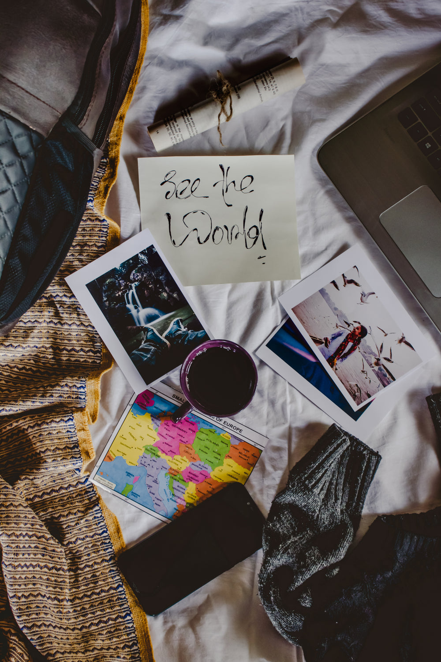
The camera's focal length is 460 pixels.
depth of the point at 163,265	514 millimetres
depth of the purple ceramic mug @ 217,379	489 millimetres
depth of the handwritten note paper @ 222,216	517 millimetres
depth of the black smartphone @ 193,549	503 millimetres
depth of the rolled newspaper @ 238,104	494 millimetres
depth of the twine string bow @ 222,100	489 millimetres
